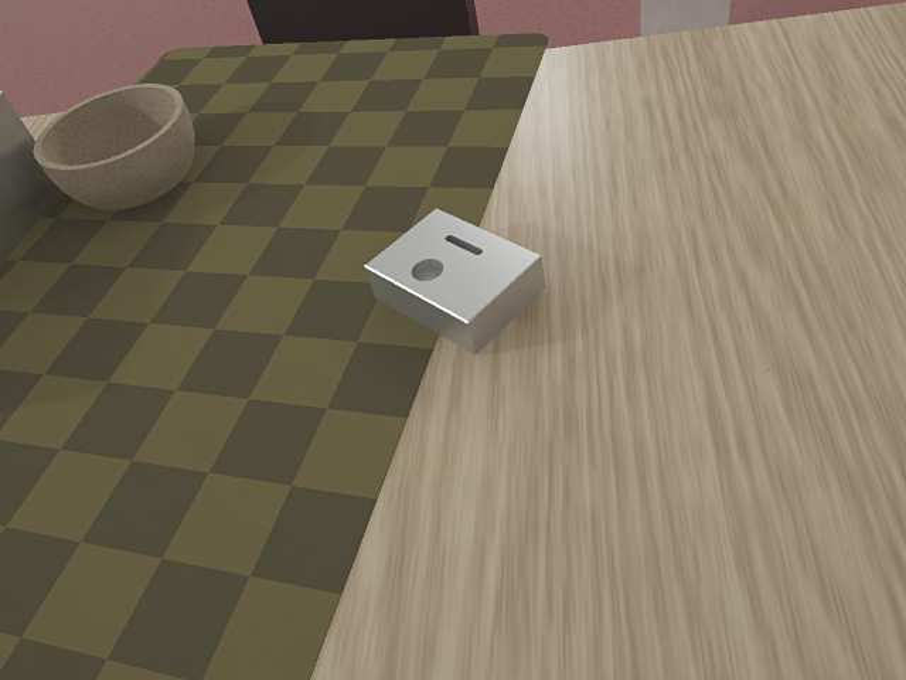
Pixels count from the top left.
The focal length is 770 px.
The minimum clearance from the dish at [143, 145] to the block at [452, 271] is 172 mm.
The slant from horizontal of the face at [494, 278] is 0 deg.
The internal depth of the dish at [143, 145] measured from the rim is 35 mm.
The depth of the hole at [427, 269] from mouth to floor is 6 mm.
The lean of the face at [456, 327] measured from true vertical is 0 deg.
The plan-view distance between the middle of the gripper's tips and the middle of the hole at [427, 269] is 229 mm.
